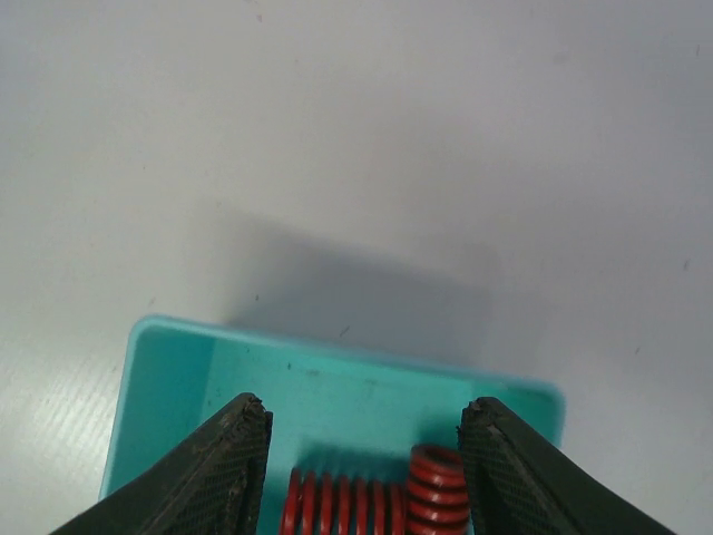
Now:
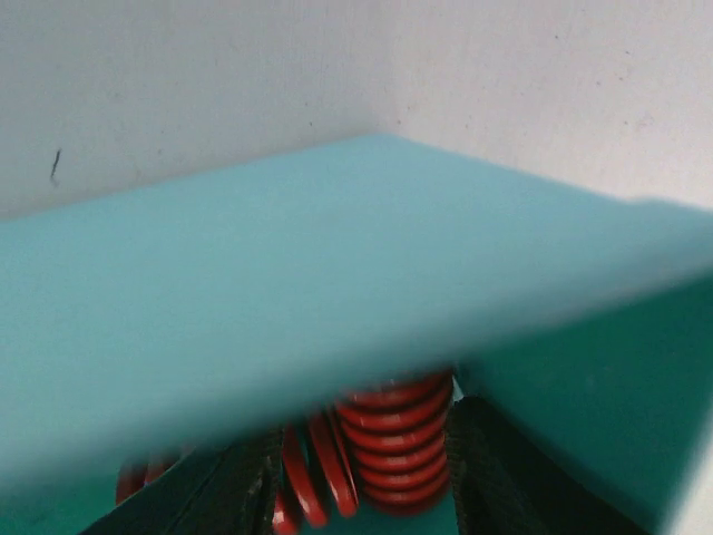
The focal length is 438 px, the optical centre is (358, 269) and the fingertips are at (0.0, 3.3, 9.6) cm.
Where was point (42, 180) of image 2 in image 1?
[336, 334]
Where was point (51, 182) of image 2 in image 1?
[340, 336]
